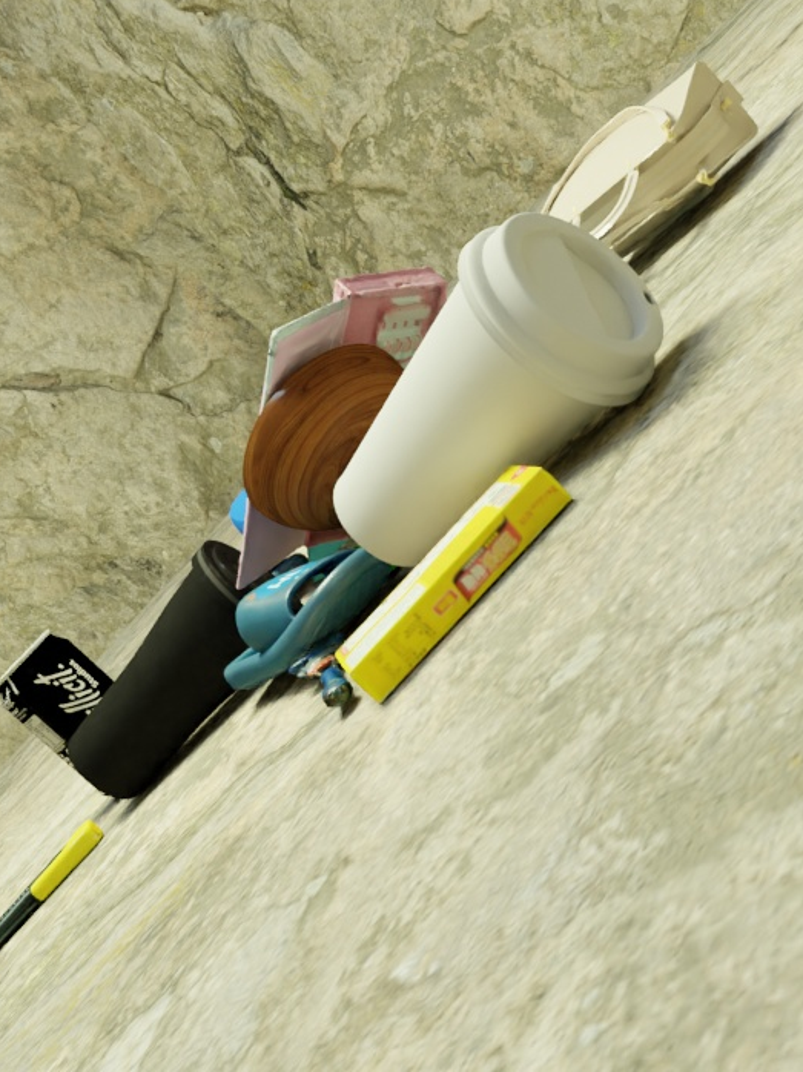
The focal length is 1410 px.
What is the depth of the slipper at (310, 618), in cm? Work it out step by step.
Opposite edges: (224, 670), (397, 568)
Physical size across the line of sight ≈ 14.1 cm
Size in pixels = √((397 − 224)² + (670 − 568)²) = 201 px
Distance = focal length × physical size / size in pixels = 1410 × 14.1 / 201 = 98.9 cm
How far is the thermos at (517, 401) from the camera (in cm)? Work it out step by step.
Opposite edges: (335, 512), (642, 282)
Physical size across the line of sight ≈ 23.4 cm
Size in pixels = √((642 − 335)² + (512 − 282)²) = 384 px
Distance = focal length × physical size / size in pixels = 1410 × 23.4 / 384 = 85.9 cm
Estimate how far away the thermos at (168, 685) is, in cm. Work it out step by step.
Opposite edges: (237, 553), (85, 780)
Physical size across the line of sight ≈ 22.0 cm
Size in pixels = √((237 − 85)² + (780 − 553)²) = 273 px
Distance = focal length × physical size / size in pixels = 1410 × 22.0 / 273 = 113.6 cm
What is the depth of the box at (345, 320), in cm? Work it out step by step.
Opposite edges: (412, 269), (236, 587)
Physical size across the line of sight ≈ 27.3 cm
Size in pixels = √((412 − 236)² + (587 − 269)²) = 363 px
Distance = focal length × physical size / size in pixels = 1410 × 27.3 / 363 = 106.0 cm
